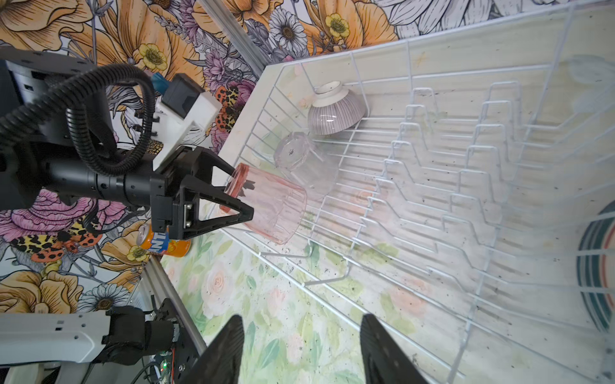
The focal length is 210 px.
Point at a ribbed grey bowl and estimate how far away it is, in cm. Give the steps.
Position in the image: (330, 119)
Edges: (308, 126), (363, 102)
Size in the image = √((363 - 308)² + (126 - 102)²) = 60 px
Actual size ≈ 10.8 cm
Depth = focal length × actual size / size in the image = 210 × 10.8 / 60 = 37.8 cm
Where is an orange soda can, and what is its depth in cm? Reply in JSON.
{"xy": [154, 242], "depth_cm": 52.2}
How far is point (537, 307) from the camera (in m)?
0.215
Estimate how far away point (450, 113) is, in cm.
33.3
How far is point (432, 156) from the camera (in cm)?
32.4
